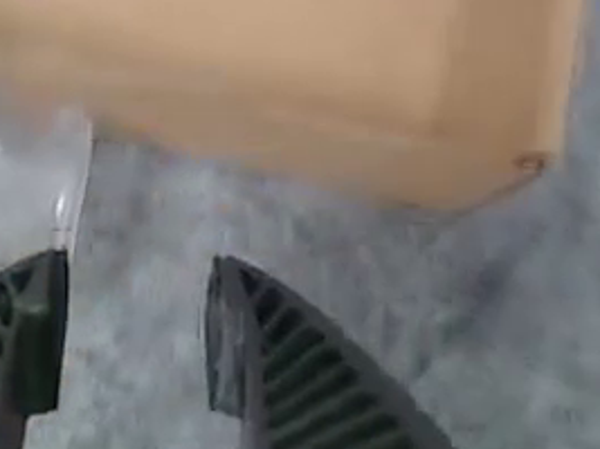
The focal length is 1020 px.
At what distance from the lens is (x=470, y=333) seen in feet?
0.77

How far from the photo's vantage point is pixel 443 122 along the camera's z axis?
23.5cm

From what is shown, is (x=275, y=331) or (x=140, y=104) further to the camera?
(x=140, y=104)

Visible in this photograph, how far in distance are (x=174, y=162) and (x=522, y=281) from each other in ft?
0.27

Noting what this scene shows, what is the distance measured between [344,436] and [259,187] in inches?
5.27

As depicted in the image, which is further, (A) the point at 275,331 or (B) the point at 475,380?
(B) the point at 475,380

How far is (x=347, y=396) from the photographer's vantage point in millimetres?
108

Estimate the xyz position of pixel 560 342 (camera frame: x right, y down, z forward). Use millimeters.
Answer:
(56, 25, 238)

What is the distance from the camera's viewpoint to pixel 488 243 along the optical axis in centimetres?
23.9

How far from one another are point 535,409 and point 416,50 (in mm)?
84

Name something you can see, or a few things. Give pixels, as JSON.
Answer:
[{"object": "box", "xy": [122, 66]}]

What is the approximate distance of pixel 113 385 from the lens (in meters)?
0.22

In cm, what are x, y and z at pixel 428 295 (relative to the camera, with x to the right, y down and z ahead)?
(2.8, 1.5, 23.5)

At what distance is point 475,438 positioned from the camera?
0.23 meters

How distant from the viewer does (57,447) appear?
0.22 meters

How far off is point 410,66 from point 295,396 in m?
0.15

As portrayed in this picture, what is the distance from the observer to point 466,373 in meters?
0.23
